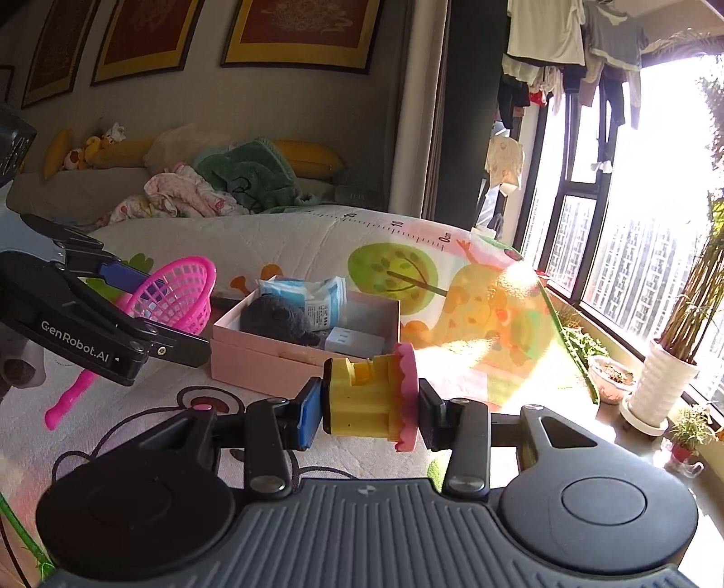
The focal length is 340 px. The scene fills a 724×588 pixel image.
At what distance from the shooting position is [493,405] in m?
0.44

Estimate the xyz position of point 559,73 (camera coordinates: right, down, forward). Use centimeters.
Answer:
(144.6, -174.5, 178.5)

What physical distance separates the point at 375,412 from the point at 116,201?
5.289 ft

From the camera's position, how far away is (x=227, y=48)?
3.739 ft

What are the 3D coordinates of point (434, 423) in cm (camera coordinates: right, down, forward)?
(2.0, 3.6, 9.8)

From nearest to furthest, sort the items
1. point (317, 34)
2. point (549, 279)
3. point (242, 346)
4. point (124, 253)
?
1. point (242, 346)
2. point (124, 253)
3. point (317, 34)
4. point (549, 279)

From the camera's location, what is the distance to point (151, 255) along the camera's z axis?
0.57 metres

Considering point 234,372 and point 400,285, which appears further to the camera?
point 400,285

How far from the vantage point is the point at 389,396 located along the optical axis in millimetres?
120

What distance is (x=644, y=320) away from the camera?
1.72 m

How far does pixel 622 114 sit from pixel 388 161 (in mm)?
1941

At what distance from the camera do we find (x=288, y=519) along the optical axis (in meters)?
0.05

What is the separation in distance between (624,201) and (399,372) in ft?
9.18

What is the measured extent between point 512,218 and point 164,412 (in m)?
3.97

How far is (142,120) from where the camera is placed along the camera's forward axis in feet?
4.00

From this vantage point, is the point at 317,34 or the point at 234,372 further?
the point at 317,34

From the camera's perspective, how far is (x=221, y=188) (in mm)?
1050

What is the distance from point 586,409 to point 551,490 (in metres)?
0.54

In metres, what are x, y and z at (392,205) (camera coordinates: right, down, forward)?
(0.072, -0.284, 0.931)

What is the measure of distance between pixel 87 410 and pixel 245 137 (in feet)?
4.54

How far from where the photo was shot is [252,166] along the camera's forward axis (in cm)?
105.4

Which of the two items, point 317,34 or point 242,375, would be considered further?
point 317,34

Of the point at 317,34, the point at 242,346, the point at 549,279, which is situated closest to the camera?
the point at 242,346
